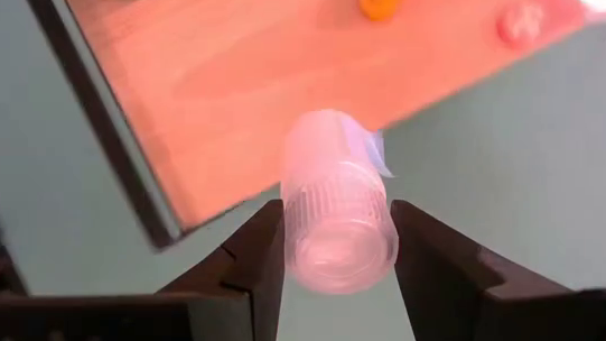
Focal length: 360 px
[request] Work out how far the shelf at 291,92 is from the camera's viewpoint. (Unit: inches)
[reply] 8.0
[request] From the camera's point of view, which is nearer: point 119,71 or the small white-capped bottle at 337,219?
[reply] small white-capped bottle at 337,219
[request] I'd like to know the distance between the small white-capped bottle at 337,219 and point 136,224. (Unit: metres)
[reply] 0.326
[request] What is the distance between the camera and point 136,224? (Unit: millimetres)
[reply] 365
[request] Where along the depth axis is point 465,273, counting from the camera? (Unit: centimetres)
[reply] 6.6
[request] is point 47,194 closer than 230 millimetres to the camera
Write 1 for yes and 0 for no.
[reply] 0
